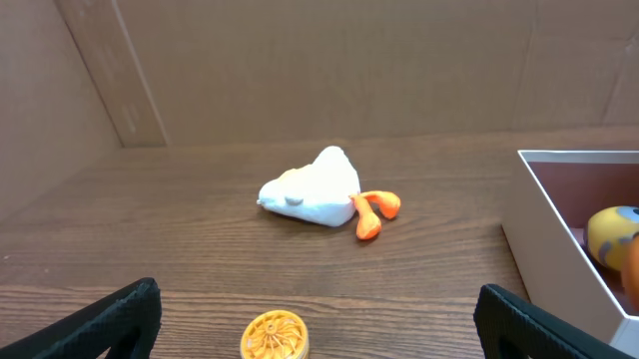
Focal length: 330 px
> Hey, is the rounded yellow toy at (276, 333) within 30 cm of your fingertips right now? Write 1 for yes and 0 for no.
1
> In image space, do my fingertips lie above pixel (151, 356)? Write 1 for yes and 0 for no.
1
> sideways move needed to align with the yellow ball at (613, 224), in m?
right 0.249 m
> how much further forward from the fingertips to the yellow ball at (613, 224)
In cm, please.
15.8 cm
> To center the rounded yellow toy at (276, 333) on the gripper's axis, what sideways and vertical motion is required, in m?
left 0.033 m; down 0.142 m
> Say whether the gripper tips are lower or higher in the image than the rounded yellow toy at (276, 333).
higher
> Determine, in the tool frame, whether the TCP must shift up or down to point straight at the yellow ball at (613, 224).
down
